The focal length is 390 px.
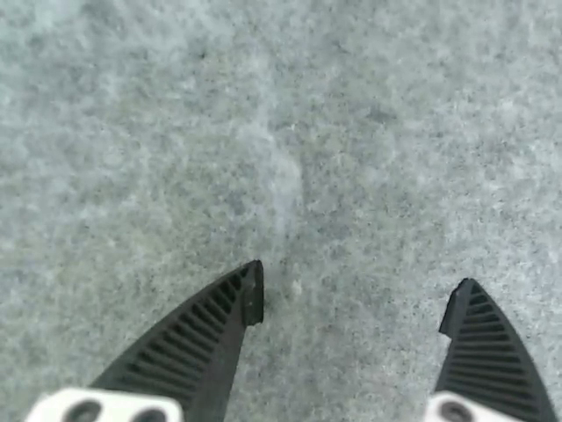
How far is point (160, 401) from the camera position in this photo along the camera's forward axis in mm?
72

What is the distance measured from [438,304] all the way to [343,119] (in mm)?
77

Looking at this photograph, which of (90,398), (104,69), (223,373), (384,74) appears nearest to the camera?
(90,398)

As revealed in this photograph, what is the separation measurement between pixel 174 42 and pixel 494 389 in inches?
4.97

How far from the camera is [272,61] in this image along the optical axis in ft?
0.435

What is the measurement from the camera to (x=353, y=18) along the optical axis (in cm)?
14.0

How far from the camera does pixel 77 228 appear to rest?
11.7cm

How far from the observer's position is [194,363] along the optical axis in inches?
3.40

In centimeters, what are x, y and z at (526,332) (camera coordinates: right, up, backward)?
(9.4, -4.8, -15.7)

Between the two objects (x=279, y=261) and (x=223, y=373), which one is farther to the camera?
(x=279, y=261)

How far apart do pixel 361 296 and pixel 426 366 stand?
0.121 ft

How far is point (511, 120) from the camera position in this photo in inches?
6.16

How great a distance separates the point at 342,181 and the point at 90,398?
0.317ft

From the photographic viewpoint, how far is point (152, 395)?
7.7cm

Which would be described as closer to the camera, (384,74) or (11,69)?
(11,69)

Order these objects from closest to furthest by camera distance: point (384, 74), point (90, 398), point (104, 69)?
point (90, 398) → point (104, 69) → point (384, 74)

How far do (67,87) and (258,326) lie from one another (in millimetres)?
93

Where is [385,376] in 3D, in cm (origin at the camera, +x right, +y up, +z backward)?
(3.4, -5.9, -14.2)

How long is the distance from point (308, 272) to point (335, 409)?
0.157 ft

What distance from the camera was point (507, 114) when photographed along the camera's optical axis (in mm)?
156

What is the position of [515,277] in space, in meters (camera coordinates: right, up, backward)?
(0.088, -0.026, -0.156)

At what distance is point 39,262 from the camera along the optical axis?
4.52 inches

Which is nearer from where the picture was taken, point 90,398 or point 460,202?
point 90,398
